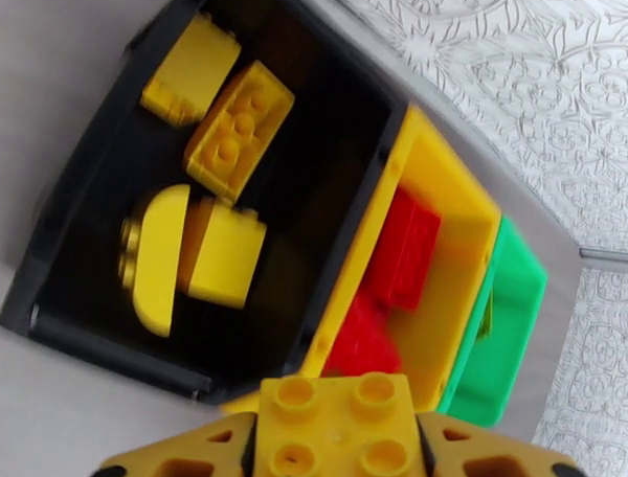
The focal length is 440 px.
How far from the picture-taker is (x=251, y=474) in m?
0.070

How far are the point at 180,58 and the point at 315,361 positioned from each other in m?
0.144

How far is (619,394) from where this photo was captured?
0.599 meters

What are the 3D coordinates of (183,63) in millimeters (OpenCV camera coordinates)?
(-58, -76, 176)

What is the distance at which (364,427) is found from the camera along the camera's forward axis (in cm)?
7.9

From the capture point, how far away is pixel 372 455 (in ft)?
0.240

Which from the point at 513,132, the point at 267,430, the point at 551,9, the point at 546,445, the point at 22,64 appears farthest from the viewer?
the point at 546,445

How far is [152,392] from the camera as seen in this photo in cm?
22.0

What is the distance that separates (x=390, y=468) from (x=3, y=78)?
0.697 feet

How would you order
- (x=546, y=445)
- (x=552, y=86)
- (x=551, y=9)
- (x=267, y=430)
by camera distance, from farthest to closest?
(x=546, y=445), (x=552, y=86), (x=551, y=9), (x=267, y=430)

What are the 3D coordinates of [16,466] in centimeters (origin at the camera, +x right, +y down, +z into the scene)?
(-16.1, 12.3, 16.5)

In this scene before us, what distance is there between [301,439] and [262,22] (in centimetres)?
16.6

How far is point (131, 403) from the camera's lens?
21.2 centimetres

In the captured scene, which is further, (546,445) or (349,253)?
(546,445)

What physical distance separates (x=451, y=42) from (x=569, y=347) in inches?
25.74

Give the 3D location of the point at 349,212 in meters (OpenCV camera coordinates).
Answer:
(0.015, -0.011, 0.191)

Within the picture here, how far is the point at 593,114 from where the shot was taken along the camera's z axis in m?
0.310

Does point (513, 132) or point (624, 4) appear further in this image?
point (513, 132)

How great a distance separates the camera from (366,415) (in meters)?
0.080

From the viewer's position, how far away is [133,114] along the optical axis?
198 millimetres

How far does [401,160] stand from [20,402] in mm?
229

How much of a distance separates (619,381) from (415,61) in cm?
67.3

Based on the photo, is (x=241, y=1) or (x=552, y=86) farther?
(x=552, y=86)
